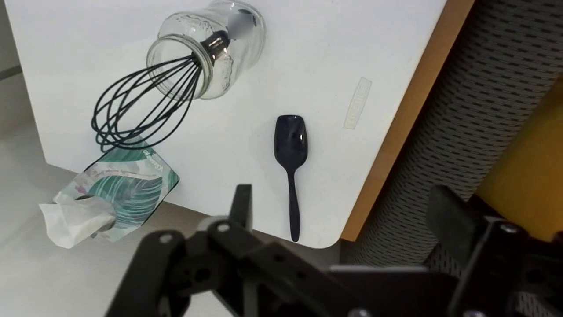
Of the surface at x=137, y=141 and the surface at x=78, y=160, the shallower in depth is the surface at x=137, y=141.
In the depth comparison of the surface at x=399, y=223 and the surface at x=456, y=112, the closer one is the surface at x=456, y=112.
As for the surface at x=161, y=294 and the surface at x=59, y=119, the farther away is the surface at x=59, y=119.
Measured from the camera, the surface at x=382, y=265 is 0.682 meters away.
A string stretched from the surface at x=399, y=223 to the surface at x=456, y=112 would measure 0.234 meters.
